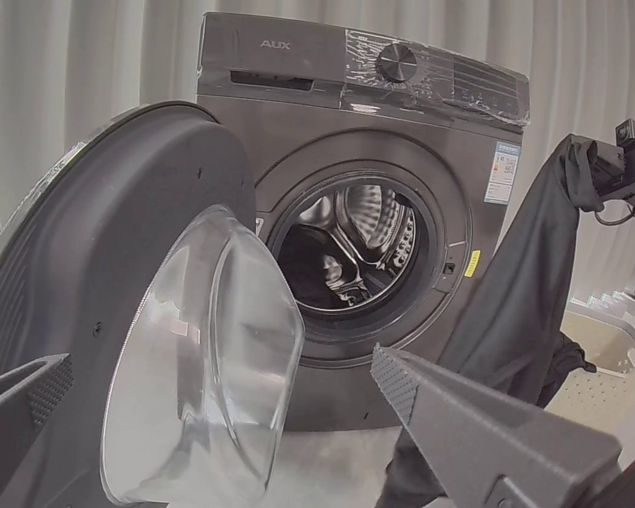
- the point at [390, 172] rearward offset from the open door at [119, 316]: 38.3cm.
